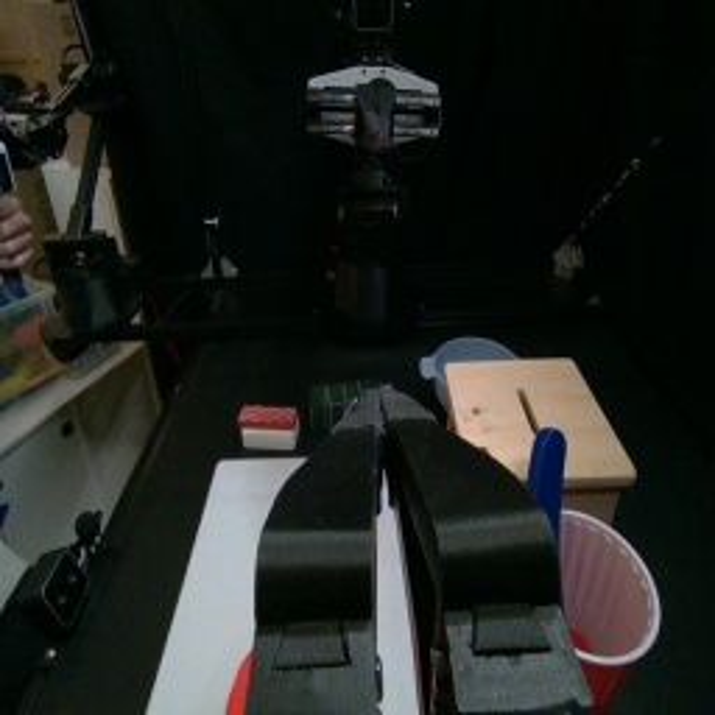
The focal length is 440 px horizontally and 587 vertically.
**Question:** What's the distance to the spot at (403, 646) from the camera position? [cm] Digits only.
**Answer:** 37

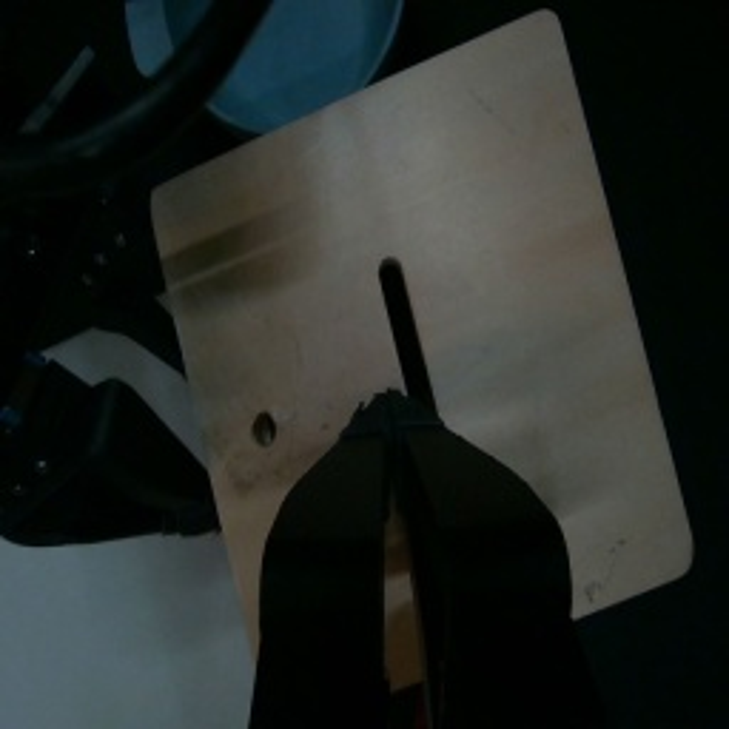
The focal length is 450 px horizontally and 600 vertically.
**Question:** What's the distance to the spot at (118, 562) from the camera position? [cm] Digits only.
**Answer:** 27

